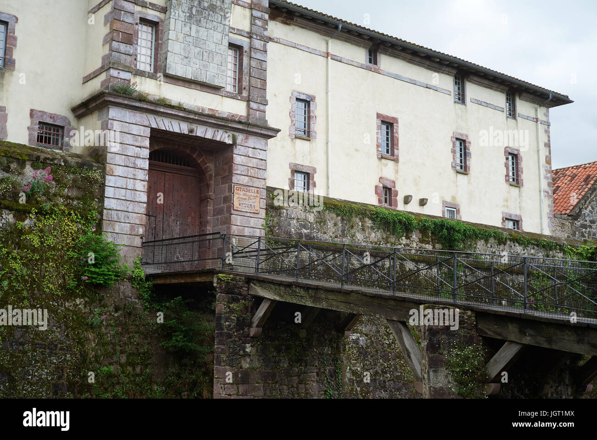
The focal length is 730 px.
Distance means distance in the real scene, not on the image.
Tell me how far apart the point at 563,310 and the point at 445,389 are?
7.65 ft

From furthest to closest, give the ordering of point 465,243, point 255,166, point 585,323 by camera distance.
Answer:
point 465,243, point 255,166, point 585,323

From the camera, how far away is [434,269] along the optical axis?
48.4ft

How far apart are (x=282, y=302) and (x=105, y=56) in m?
7.02

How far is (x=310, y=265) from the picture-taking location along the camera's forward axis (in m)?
15.6

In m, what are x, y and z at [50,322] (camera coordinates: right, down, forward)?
(-5.01, 2.08, 14.81)

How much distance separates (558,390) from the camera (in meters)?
14.0

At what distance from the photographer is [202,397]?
51.2ft

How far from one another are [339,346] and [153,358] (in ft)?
14.4

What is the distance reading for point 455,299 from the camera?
1212 centimetres

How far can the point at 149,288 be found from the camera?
647 inches

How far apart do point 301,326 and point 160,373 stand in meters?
3.29

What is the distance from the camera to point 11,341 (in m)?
14.1

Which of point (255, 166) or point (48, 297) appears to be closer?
point (48, 297)

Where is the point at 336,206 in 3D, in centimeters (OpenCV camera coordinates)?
(106, -38, 2028)

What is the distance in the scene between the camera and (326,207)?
2005 cm

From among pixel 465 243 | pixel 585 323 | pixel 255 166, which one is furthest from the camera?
pixel 465 243

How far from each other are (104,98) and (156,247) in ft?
12.0

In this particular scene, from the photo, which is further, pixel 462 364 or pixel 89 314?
pixel 89 314

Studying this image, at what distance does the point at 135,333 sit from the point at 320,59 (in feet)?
37.4

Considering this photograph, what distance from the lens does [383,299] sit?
1301 cm

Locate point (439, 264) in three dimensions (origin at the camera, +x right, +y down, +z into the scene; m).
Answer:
(2.55, 0.80, 13.26)

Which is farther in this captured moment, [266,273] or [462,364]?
[266,273]
